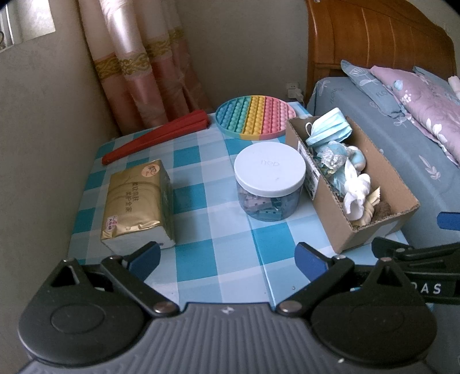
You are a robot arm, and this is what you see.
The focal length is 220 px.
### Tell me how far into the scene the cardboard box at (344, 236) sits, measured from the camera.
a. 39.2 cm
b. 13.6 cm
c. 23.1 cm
c. 23.1 cm

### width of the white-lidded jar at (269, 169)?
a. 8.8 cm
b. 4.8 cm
a. 8.8 cm

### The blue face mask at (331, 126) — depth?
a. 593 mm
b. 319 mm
b. 319 mm

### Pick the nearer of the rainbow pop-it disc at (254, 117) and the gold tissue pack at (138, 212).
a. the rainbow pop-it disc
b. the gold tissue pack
b. the gold tissue pack

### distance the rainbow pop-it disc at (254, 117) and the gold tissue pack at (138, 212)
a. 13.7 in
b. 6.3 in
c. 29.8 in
a. 13.7 in

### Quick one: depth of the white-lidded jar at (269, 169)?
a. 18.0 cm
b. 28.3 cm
b. 28.3 cm

